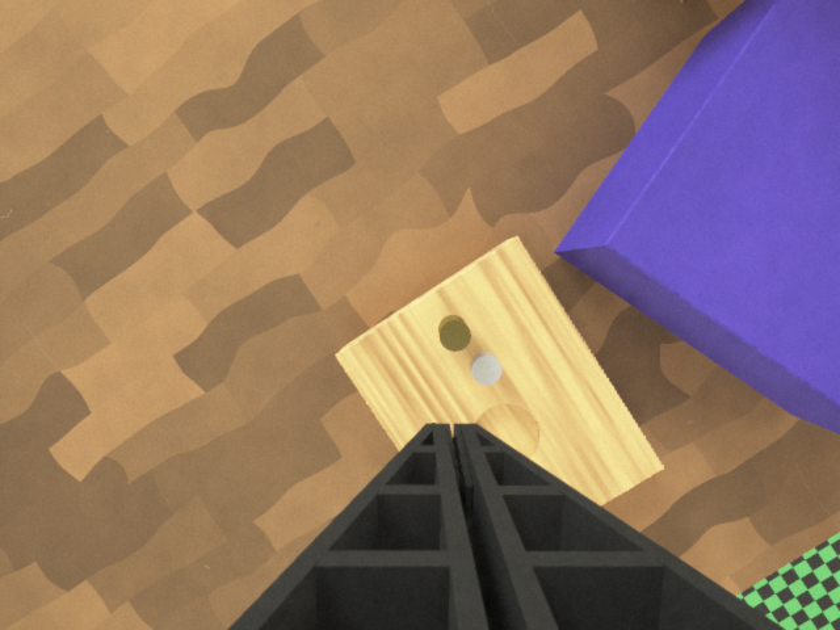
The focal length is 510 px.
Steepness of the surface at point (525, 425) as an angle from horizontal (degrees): 0
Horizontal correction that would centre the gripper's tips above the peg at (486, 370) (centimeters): 1.8
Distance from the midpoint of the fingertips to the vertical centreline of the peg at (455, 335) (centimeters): 2.1
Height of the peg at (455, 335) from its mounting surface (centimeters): 2.2
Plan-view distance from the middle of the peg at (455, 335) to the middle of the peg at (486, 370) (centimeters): 2.1
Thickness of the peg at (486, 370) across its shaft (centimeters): 1.2
